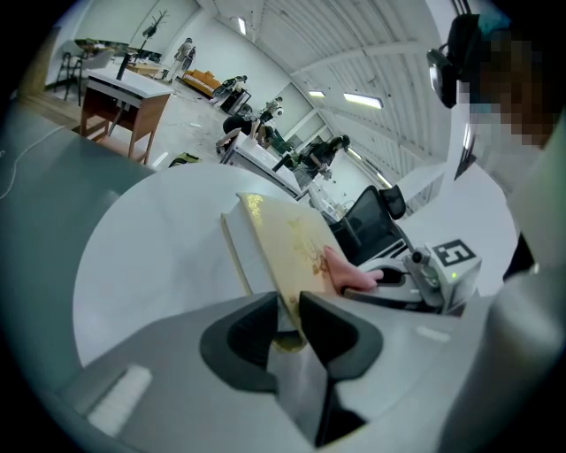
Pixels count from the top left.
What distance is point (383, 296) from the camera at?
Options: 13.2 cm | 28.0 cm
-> 13.2 cm
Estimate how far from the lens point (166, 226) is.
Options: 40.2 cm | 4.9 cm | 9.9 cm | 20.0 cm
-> 9.9 cm
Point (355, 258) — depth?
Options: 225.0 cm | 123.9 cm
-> 123.9 cm
